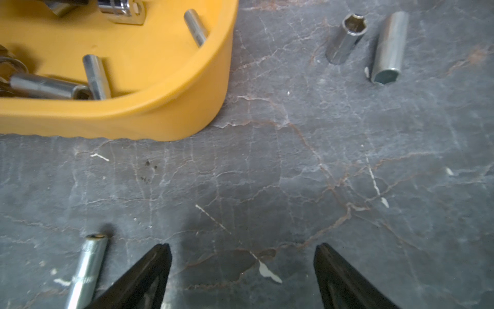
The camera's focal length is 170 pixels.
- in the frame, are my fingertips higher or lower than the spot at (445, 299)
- The fingertips are higher in the frame.
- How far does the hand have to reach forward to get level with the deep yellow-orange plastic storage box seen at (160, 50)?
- For the fingertips to be even with the deep yellow-orange plastic storage box seen at (160, 50), the arm must advance 9 cm.
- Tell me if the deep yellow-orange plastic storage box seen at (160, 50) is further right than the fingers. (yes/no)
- no
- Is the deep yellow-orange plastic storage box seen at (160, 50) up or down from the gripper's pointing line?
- For pointing at the deep yellow-orange plastic storage box seen at (160, 50), the required vertical shift in gripper coordinates is up.
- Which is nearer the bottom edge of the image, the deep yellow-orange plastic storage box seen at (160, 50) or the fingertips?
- The fingertips are nearer the bottom of the image than the deep yellow-orange plastic storage box seen at (160, 50).
